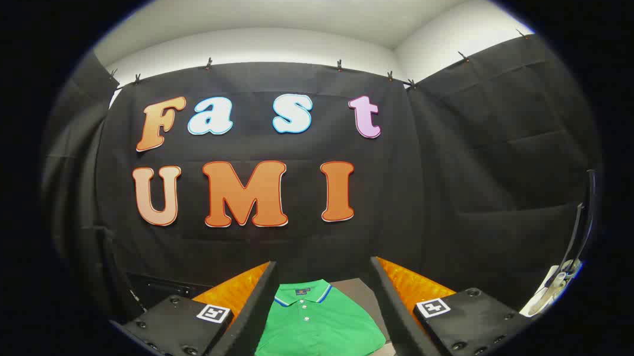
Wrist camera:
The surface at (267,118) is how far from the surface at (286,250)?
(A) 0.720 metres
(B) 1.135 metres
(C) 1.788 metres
A
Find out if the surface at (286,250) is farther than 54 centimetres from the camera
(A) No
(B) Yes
B
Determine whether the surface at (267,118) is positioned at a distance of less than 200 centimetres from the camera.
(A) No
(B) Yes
B
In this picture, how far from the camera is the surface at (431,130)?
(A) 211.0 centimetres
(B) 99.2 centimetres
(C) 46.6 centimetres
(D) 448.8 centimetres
B
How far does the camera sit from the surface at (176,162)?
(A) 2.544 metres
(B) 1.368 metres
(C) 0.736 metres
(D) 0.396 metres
C
